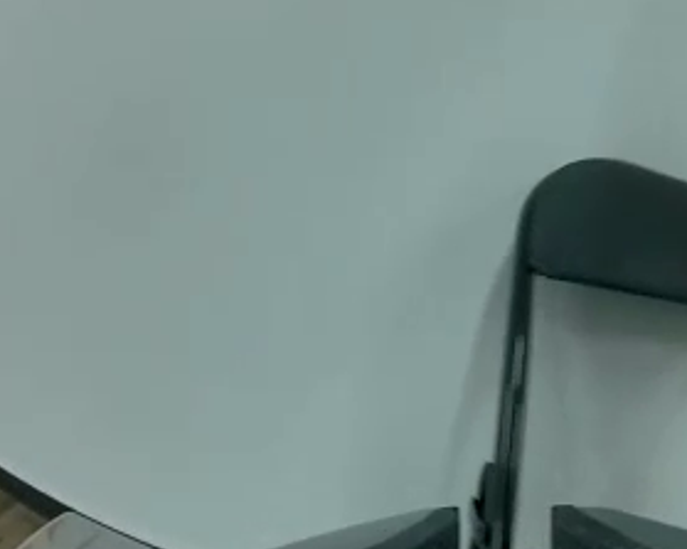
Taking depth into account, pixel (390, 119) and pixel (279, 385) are 35 centimetres apart.
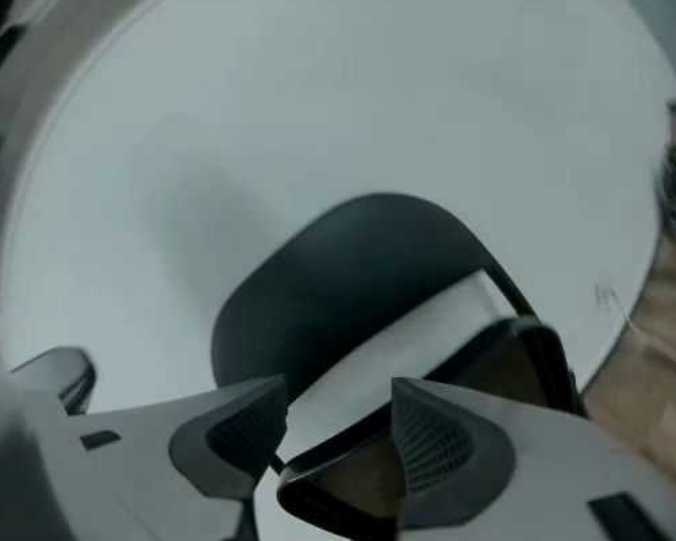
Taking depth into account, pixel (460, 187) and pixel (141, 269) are 58 centimetres apart.
